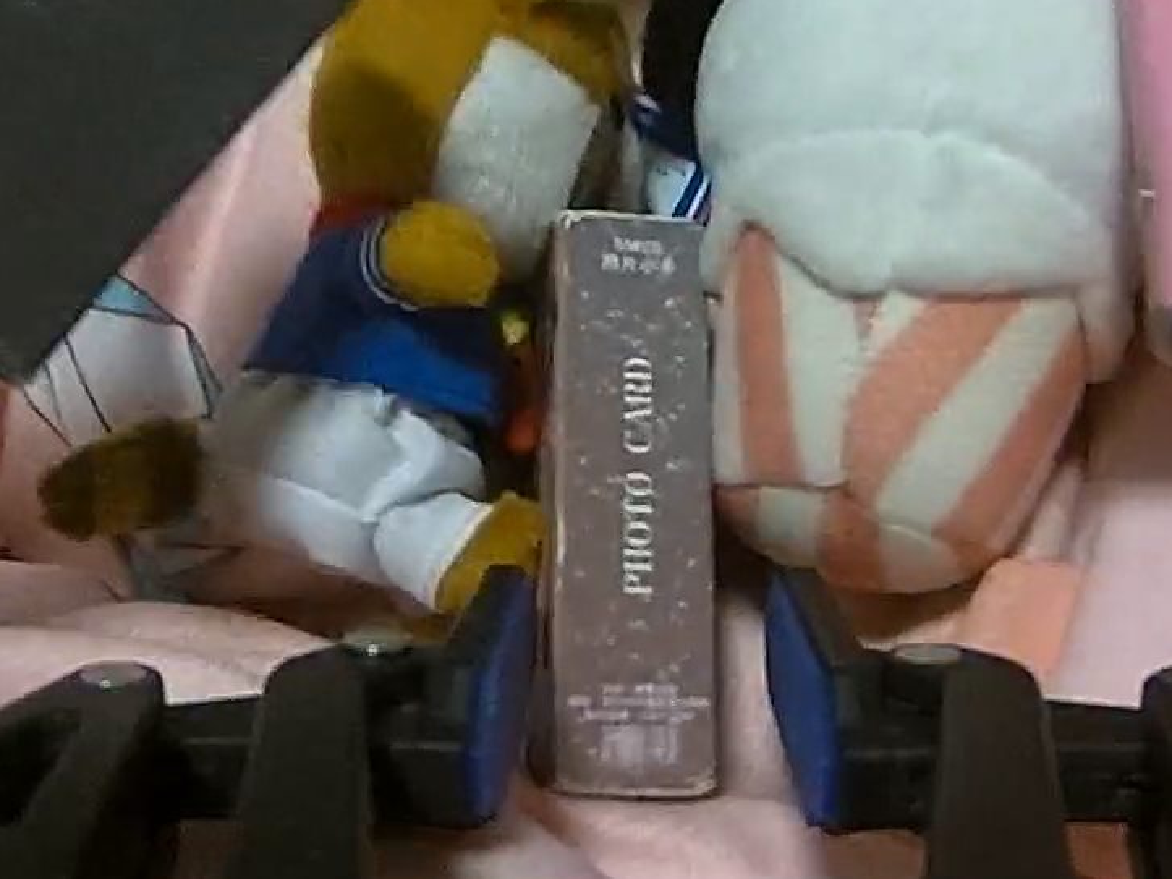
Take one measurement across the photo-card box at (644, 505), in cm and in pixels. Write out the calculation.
Physical size ≈ 2.2 cm
Opposite edges: (543, 505), (711, 505)
Size in pixels = 711 − 543 = 168 px
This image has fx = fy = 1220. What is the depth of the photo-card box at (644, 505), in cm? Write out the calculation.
Distance from the camera = focal length × physical size / size in pixels = 1220 × 2.2 / 168 = 16.0 cm
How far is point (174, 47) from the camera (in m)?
0.127
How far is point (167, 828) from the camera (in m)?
0.080
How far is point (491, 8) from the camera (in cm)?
18.3
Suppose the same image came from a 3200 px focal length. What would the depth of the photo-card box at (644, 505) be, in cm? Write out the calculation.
Distance from the camera = focal length × physical size / size in pixels = 3200 × 2.2 / 168 = 41.9 cm
